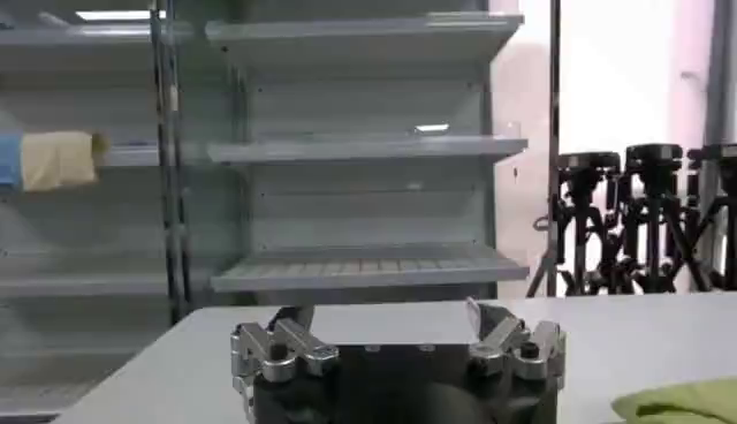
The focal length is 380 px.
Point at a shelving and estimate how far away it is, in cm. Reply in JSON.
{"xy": [369, 150], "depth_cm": 104.5}
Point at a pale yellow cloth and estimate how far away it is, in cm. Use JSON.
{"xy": [61, 160], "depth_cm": 103.0}
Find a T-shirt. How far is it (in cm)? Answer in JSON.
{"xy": [679, 401], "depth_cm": 30.7}
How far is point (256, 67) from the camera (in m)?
1.336
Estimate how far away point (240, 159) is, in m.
1.061
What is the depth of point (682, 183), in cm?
145.9
